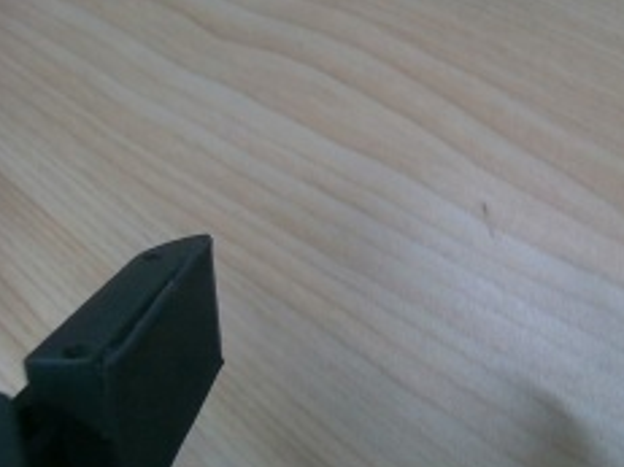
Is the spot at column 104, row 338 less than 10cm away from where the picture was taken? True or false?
True.
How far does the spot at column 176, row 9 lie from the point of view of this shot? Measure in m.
0.187m.
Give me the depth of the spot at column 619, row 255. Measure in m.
0.131m.
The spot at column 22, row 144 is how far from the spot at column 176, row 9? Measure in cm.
6.2cm.
